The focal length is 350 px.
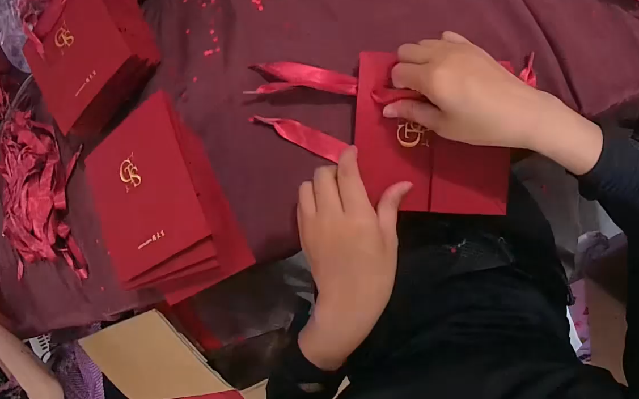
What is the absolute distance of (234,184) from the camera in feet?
1.093

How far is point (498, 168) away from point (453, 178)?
0.137 feet

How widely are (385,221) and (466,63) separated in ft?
0.464

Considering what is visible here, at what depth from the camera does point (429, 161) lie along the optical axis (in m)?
0.290

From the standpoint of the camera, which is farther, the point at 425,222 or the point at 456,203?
the point at 425,222

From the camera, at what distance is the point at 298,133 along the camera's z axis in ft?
1.040

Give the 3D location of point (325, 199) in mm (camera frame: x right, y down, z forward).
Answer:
(5, 0, 267)

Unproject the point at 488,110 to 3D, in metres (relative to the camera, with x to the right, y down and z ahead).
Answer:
(0.114, -0.061, 0.212)

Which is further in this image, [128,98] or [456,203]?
[128,98]

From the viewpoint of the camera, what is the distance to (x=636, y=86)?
8.98 inches

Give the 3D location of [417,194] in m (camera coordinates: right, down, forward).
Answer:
(0.085, -0.004, 0.293)

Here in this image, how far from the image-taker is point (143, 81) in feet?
1.115

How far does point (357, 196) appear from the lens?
257 mm

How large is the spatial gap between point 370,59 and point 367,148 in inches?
3.07

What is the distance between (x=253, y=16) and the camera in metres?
0.321

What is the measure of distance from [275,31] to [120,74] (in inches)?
6.82

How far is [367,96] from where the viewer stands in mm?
288

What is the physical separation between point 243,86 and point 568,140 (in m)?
0.295

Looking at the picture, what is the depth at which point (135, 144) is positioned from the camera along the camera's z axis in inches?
11.80

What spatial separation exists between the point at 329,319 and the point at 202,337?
99.6cm
